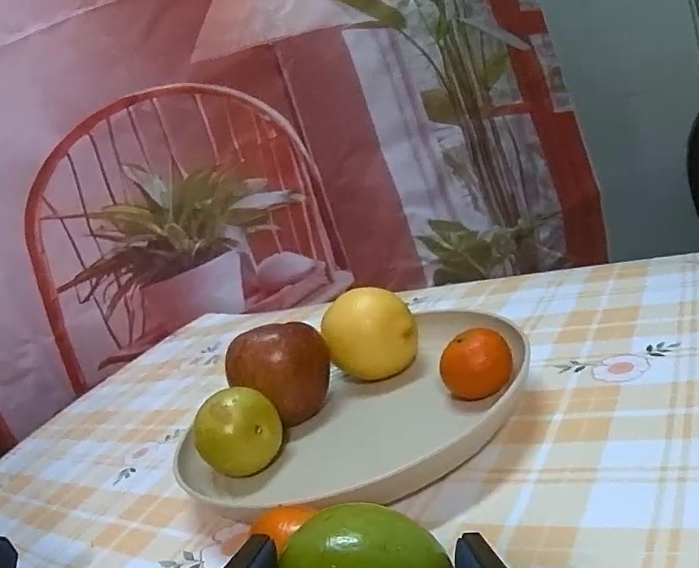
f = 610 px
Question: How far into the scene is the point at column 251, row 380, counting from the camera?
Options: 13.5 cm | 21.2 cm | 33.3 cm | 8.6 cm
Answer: 33.3 cm

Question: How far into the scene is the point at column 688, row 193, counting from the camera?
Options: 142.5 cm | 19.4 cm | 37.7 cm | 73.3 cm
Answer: 142.5 cm

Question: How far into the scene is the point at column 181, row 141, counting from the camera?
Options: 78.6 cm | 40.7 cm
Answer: 78.6 cm

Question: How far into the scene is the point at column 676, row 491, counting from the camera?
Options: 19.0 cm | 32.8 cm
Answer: 19.0 cm

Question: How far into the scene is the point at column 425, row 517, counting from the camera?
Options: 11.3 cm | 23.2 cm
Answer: 23.2 cm

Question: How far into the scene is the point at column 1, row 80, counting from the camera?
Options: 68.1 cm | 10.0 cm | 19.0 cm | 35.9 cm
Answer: 68.1 cm

